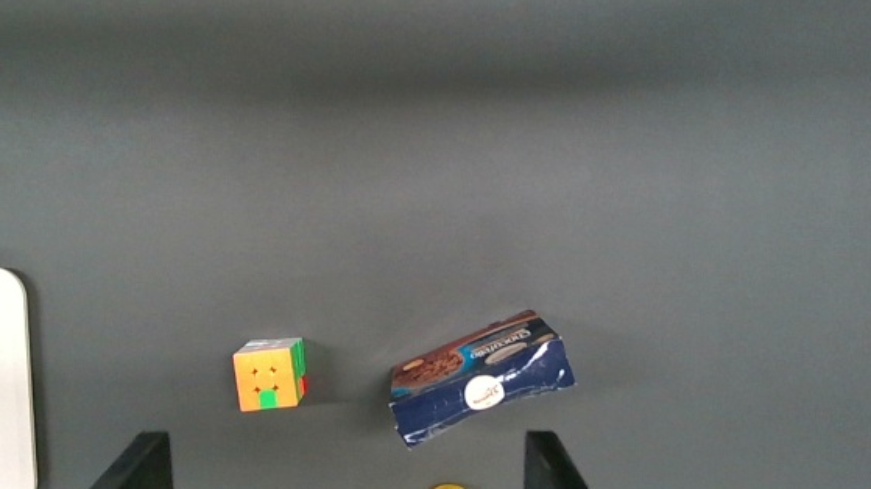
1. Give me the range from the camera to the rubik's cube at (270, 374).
Along the camera's viewing axis, the rubik's cube at (270, 374) is 22.4 inches out.
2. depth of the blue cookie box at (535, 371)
From where the picture was taken, the blue cookie box at (535, 371) is about 20.4 inches away.
